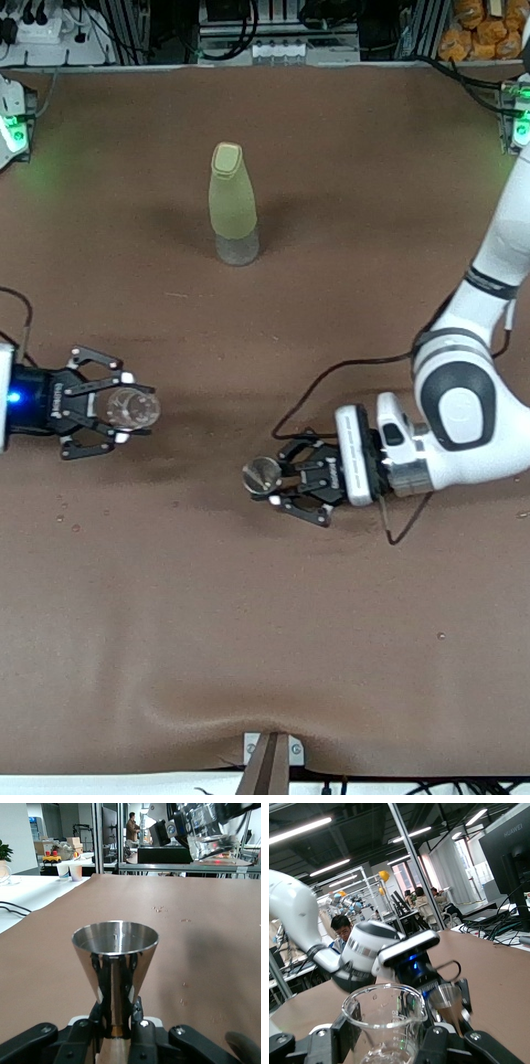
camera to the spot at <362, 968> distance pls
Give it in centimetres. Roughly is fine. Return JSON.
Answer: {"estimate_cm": 39}
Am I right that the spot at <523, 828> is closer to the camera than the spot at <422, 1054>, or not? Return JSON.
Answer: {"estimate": false}
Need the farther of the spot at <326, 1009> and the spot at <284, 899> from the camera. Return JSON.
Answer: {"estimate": "spot at <326, 1009>"}
